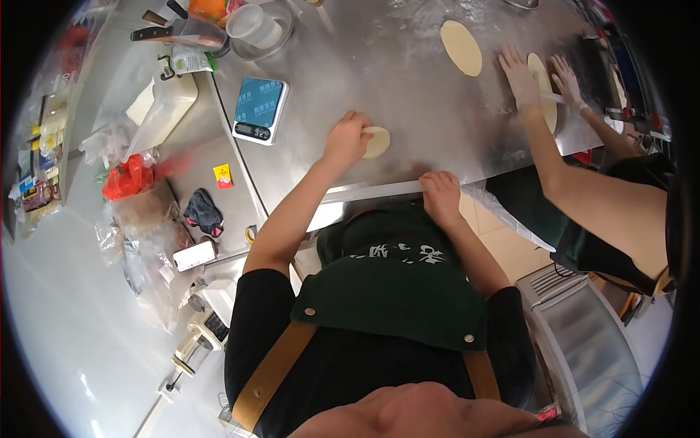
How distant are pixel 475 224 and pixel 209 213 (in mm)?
1430

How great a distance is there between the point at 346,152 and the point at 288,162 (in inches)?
9.75

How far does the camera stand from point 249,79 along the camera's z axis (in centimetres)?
44.6

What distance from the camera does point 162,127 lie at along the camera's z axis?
1.570 feet

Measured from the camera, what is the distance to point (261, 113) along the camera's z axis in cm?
48.4

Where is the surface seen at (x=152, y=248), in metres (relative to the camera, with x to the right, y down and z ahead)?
(-0.662, 0.074, 0.568)

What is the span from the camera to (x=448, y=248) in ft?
1.234

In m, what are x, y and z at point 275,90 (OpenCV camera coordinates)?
(-0.162, -0.331, 0.451)

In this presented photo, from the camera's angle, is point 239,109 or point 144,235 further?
point 144,235

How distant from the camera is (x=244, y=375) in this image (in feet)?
0.593

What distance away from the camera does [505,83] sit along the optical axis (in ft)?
1.207

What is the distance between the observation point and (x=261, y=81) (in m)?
0.447

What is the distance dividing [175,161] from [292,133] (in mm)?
506

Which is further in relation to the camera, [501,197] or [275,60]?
[501,197]

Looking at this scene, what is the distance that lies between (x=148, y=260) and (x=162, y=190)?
0.860ft

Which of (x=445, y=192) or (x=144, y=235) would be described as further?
(x=144, y=235)

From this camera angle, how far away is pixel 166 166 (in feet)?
2.131

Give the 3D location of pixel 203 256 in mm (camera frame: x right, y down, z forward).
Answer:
(-494, 105, 681)

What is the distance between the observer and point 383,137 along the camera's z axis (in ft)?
1.428

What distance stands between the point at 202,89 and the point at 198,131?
0.142 metres

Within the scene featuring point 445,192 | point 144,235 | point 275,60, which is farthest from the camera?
point 144,235

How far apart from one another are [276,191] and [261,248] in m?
0.282

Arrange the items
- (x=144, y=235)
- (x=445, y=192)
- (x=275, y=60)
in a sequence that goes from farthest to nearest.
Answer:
1. (x=144, y=235)
2. (x=275, y=60)
3. (x=445, y=192)
